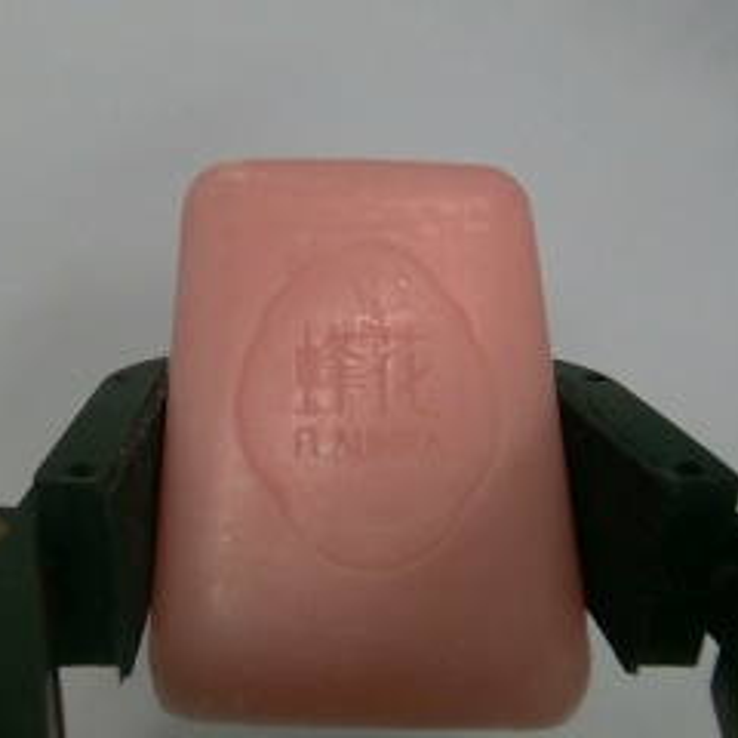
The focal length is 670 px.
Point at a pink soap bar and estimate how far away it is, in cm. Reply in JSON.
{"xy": [367, 598], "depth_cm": 7.6}
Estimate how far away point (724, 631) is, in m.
0.068
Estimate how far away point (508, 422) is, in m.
0.082
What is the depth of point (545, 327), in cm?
9.0
